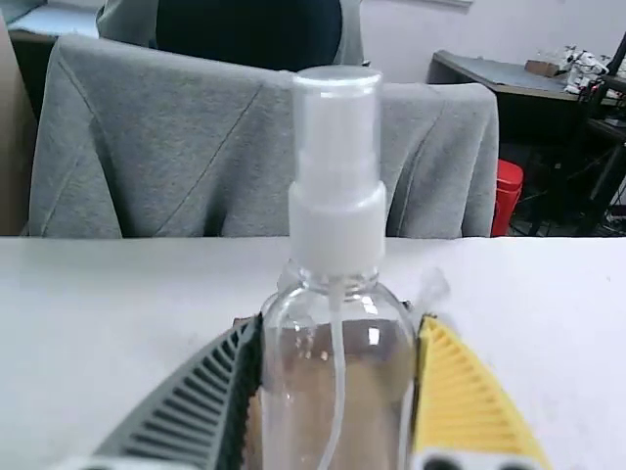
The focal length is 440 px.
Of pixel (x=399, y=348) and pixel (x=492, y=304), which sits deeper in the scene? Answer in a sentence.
The farther one is pixel (x=492, y=304).
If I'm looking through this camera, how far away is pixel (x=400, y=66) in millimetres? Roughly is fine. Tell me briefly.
Maybe 2232 millimeters.
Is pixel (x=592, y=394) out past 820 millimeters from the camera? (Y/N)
N
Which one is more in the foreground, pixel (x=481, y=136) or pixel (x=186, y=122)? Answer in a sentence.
It looks like pixel (x=186, y=122) is nearer.
